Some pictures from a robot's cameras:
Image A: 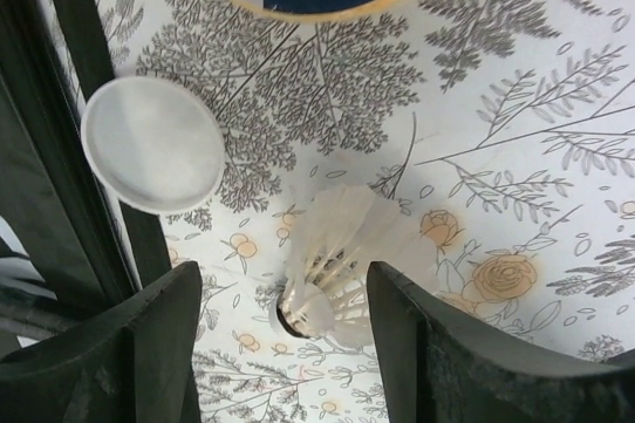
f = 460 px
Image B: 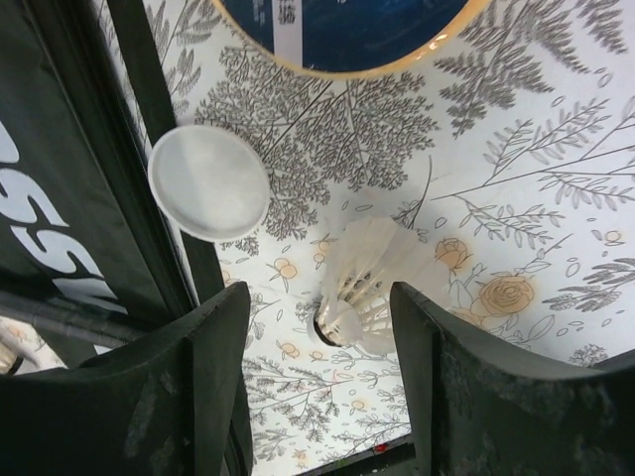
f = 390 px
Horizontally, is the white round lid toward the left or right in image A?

Left.

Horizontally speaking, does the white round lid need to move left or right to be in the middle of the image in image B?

Right.

